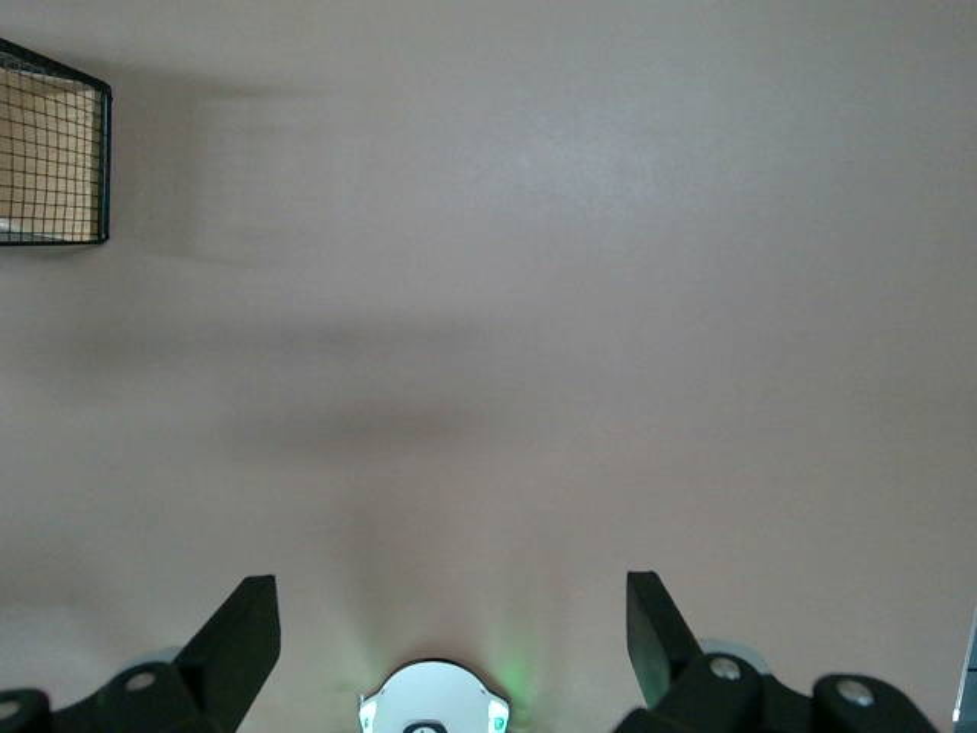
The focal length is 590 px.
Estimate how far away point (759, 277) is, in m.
0.63
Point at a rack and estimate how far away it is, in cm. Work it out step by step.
Pixel: (55, 147)
Opposite edges: (56, 61), (56, 245)
Size in the image = 245 - 61 = 184 px
Physical size ≈ 15.9 cm
Depth = focal length × physical size / size in the image = 590 × 15.9 / 184 = 51.0 cm
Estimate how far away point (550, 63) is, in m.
0.58
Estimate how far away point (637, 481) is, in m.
0.68
